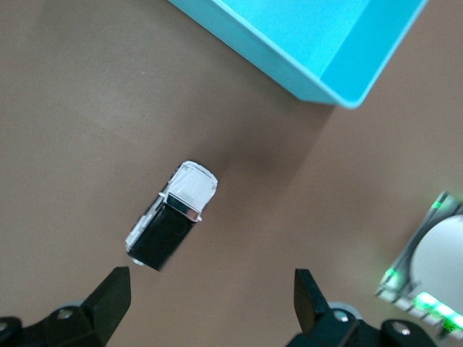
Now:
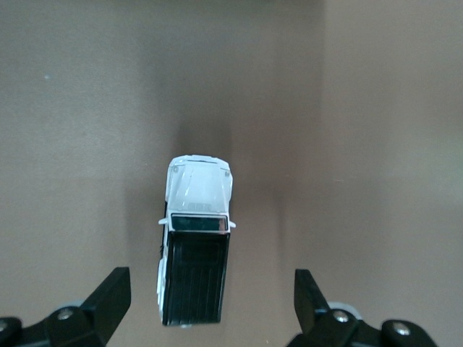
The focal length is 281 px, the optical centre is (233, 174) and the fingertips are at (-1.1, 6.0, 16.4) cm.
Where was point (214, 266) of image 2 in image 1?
[176, 236]
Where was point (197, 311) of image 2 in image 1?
[151, 257]
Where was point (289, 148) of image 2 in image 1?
[258, 192]
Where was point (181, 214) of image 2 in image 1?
[174, 196]
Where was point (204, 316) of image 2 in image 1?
[152, 262]
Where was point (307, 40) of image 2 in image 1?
[305, 136]
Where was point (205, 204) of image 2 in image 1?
[191, 198]
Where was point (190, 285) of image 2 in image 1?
[156, 239]
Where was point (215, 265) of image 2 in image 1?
[178, 236]
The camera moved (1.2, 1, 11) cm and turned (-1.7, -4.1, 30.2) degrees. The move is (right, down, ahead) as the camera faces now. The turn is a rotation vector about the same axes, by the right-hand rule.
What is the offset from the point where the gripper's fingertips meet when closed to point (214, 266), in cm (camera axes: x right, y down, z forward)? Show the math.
Same point in image 1: (176, 236)
Lens distortion: small
Without the rotation = (176, 236) rotated by (1.7, 4.1, -30.2) degrees = (232, 242)
Disparity in y = 242 - 266 = -24 px
Pixels from centre = 242 - 174 = 68 px
Depth = (focal length * move down - pixels from centre * move ahead) / disparity = (281 * 1 - 68 * 11) / (-24) = (281 - 748) / (-24) = -467 / (-24) = 19.5 cm
Right of the camera = (x - centre x) * depth / focal length = (214 - 233) * 19.5 / 281 = -1.3 cm
Down from the camera = (y - centre y) * depth / focal length = (266 - 174) * 19.5 / 281 = 6.4 cm
From the fingertips = (right, down, depth) - fingertips = (-1.3, 6.4, 19.5) - (-1.1, 6.0, 16.4) = (-0.2, 0.4, 3.1) cm
If I closed now, would that point be between the fingertips? no
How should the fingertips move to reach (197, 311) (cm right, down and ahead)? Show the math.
Same point in image 1: (151, 257)
Lens distortion: small
Without the rotation = (151, 257) rotated by (1.7, 4.1, -30.2) degrees = (221, 272)
Disparity in y = 272 - 311 = -39 px
Pixels from centre = 272 - 174 = 98 px
Depth = (focal length * move down - pixels from centre * move ahead) / disparity = (281 * 1 - 98 * 11) / (-39) = (281 - 1078) / (-39) = -797 / (-39) = 20.4 cm
Right of the camera = (x - centre x) * depth / focal length = (197 - 233) * 20.4 / 281 = -2.6 cm
Down from the camera = (y - centre y) * depth / focal length = (311 - 174) * 20.4 / 281 = 9.9 cm
From the fingertips = (right, down, depth) - fingertips = (-2.6, 9.9, 20.4) - (-1.1, 6.0, 16.4) = (-1.5, 3.9, 4.0) cm
If I closed now, would that point be between the fingertips? no
